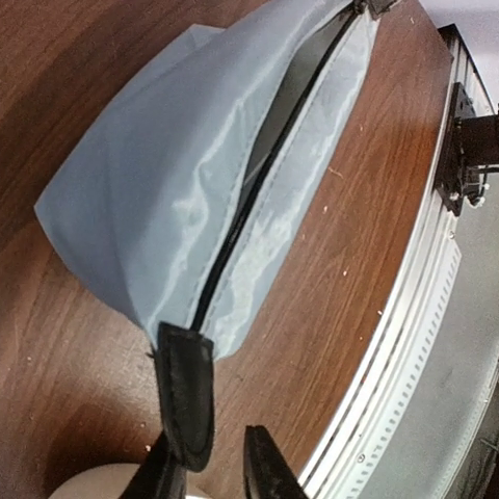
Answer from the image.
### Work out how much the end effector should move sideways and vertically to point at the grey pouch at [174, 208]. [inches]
left 0.4 and up 2.4

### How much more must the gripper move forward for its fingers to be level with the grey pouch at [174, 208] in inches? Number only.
0.9

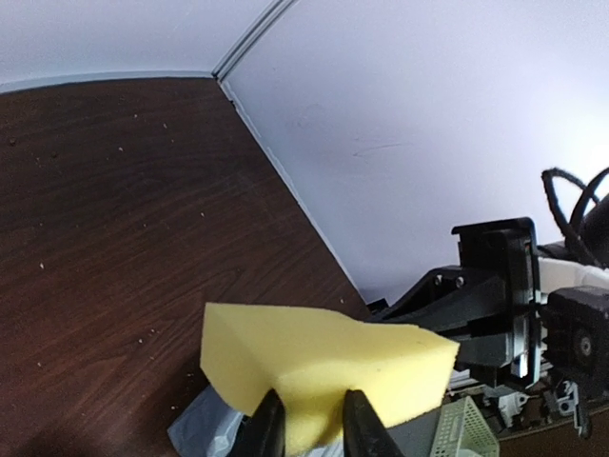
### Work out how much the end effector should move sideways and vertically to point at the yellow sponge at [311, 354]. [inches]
left 0.1 and up 0.7

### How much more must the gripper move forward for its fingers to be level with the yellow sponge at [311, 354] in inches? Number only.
0.2

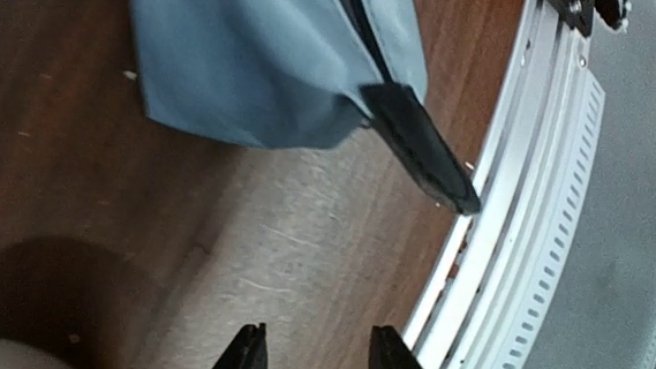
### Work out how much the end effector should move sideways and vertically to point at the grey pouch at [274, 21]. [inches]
left 0.4 and up 3.0

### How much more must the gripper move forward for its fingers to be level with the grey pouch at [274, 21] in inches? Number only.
0.8

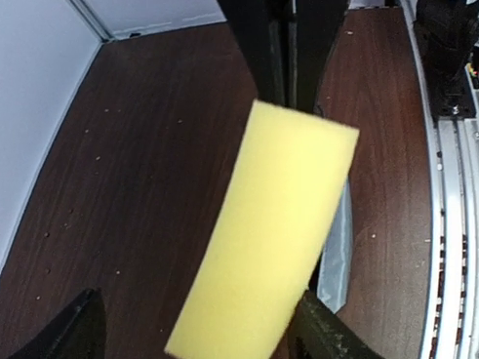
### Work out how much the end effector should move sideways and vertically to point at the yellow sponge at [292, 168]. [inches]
right 1.0 and up 1.8

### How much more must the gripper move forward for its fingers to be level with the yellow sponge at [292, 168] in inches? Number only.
0.4

